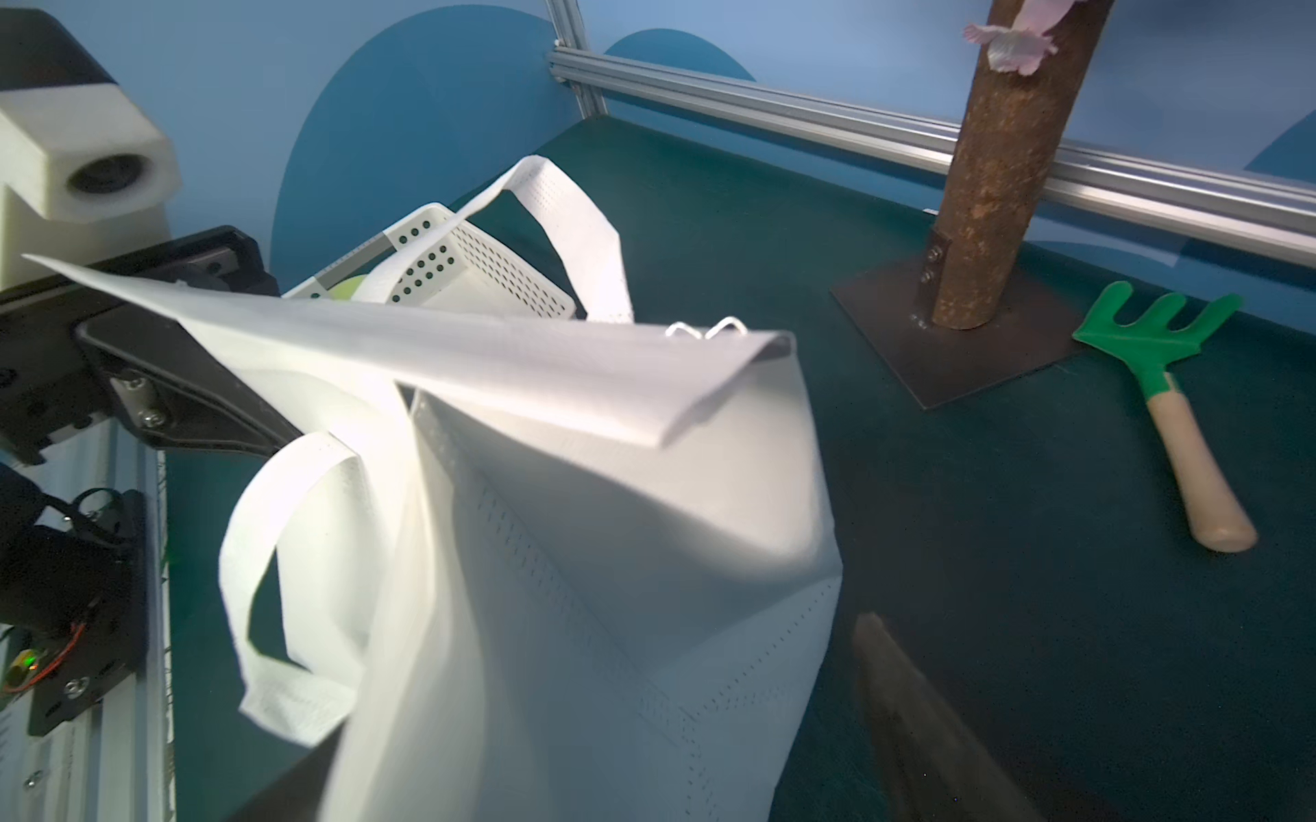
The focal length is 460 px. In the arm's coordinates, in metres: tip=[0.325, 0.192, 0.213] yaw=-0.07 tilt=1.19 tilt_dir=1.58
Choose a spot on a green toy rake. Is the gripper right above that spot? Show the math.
Green toy rake: pixel (1144, 344)
Where the gripper would land: (740, 761)
Error right in the picture ~ 0.306 m
Error up in the picture ~ 0.215 m
Picture right, in the arm's axes = (cos(yaw), sin(yaw)) = (cos(-0.07), sin(-0.07)) = (0.998, -0.070)
Picture up, in the arm's axes = (-sin(yaw), cos(yaw)) = (0.070, 0.998)
Move = error right * picture right + error up * picture up = 0.306 * (0.998, -0.070) + 0.215 * (0.070, 0.998) = (0.320, 0.193) m
Goal = tip + move = (0.325, 0.192) + (0.320, 0.193) = (0.645, 0.385) m
Distance to move = sqrt(0.320**2 + 0.193**2) = 0.374 m
Lined up (within 0.02 m)? 0.374 >= 0.02, so no
